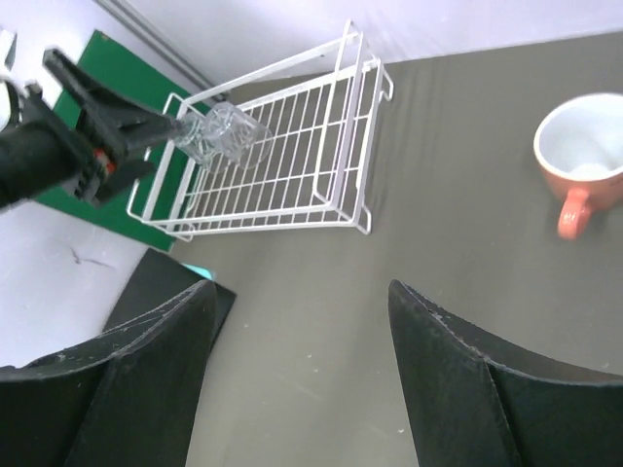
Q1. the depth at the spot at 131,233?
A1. 72.1 cm

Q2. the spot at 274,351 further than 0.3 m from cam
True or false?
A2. True

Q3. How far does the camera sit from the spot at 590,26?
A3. 44.2 cm

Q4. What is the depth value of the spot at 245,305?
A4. 60.6 cm

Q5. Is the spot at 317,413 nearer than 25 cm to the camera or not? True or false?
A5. False

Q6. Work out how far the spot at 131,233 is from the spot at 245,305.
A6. 28.8 cm

